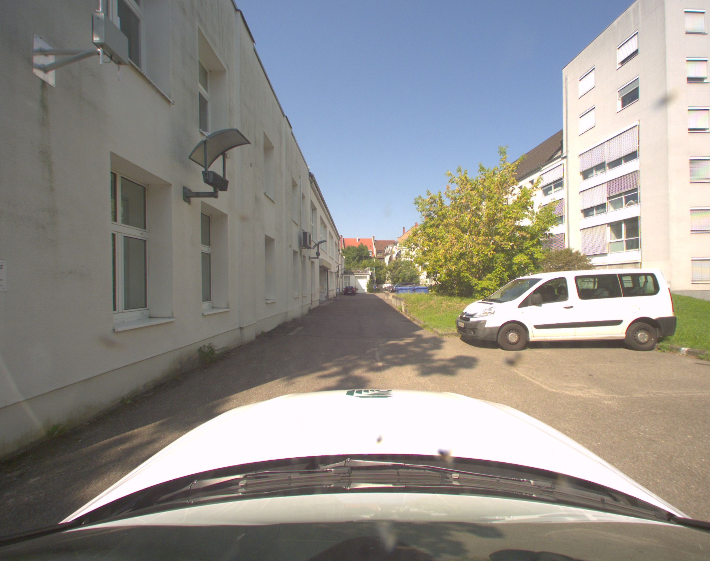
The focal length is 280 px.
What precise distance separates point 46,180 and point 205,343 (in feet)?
12.0

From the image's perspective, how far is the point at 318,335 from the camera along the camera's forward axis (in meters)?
8.82

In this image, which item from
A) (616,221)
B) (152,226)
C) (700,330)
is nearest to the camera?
(152,226)

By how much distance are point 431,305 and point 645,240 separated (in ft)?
52.2

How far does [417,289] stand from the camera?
73.2ft

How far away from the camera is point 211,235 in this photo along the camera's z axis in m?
6.89

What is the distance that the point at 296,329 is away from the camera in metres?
10.1

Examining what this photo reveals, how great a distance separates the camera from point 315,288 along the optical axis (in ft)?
68.1

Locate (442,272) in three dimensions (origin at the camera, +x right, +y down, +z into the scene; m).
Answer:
(5.19, -0.48, 16.30)

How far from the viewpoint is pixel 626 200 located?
19.2 m

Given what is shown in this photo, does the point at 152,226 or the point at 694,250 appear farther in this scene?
the point at 694,250

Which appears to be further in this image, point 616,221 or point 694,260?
point 616,221

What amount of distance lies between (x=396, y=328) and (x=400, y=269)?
53.9m

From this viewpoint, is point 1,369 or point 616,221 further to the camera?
point 616,221

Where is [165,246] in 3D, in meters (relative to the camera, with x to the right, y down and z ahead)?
(-3.22, -0.57, 4.90)

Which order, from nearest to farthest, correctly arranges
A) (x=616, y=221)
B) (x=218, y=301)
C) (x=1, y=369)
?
(x=1, y=369), (x=218, y=301), (x=616, y=221)

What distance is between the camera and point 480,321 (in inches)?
264

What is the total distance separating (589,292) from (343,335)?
6827mm

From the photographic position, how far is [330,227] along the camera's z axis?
3092cm

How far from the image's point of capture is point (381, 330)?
32.0 ft

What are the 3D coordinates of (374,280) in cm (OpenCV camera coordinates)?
(461, 1, 6683)

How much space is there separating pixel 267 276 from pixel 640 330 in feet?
36.1

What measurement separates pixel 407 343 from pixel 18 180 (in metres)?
7.00
